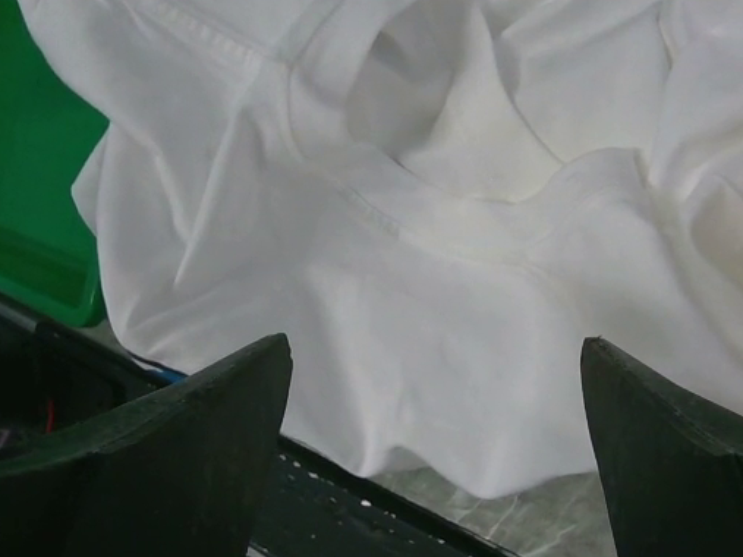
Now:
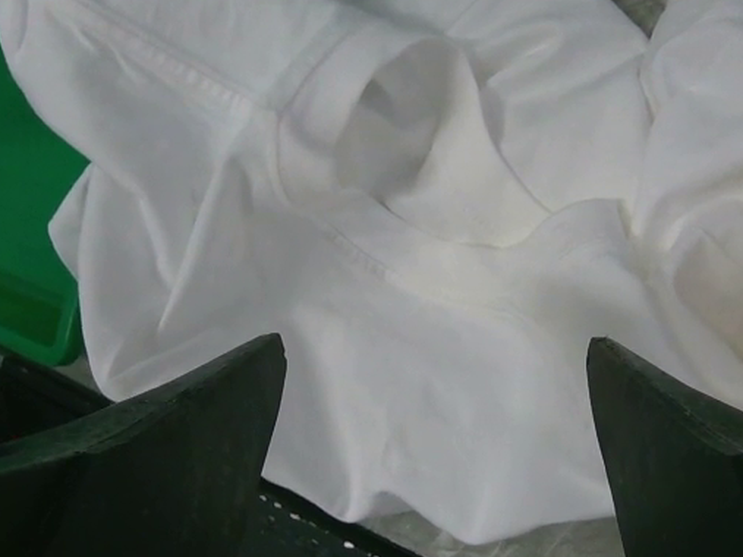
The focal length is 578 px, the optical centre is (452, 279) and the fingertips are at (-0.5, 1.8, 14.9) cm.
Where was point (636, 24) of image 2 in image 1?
out of view
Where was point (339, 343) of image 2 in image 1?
[353, 300]
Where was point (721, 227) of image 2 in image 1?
[742, 175]
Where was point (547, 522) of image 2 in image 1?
[563, 473]
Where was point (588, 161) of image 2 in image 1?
[604, 111]
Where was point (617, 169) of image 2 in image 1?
[634, 117]
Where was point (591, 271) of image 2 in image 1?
[606, 222]
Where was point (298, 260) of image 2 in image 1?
[311, 217]
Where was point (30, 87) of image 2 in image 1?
[47, 45]
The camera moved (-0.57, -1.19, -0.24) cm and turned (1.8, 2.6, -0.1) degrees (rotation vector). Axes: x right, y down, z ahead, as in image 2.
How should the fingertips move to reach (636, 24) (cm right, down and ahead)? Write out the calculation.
In image 1: out of view, so can't triangulate
Depth ~ 28.1 cm
Right of the camera ~ 9.0 cm
Down from the camera ~ -12.6 cm
From the fingertips = (right, down, depth) - fingertips = (9.0, -12.6, 28.1) - (-0.5, 1.8, 14.9) = (9.5, -14.4, 13.2) cm
If I closed now, would that point be between the fingertips? no
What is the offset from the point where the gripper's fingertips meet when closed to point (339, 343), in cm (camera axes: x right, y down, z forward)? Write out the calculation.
In image 1: (353, 300)
Lens distortion: small
Corrected for the turn = (353, 300) rotated by (-1.8, -2.6, 0.1) degrees = (326, 318)
Disparity in y = 318 - 343 = -25 px
Pixels from centre = 318 - 279 = 39 px
Depth = (focal length * move down - pixels from centre * move ahead) / disparity = (578 * (-1.19) - 39 * (-0.24)) / (-25) = (-687.82 - (-9.36)) / (-25) = -678.46 / (-25) = 27.1 cm
Right of the camera = (x - centre x) * depth / focal length = (339 - 452) * 27.1 / 578 = -5.3 cm
Down from the camera = (y - centre y) * depth / focal length = (343 - 279) * 27.1 / 578 = 3.0 cm
From the fingertips = (right, down, depth) - fingertips = (-5.3, 3.0, 27.1) - (-0.5, 1.8, 14.9) = (-4.8, 1.2, 12.2) cm
If I closed now, would that point be between the fingertips? no
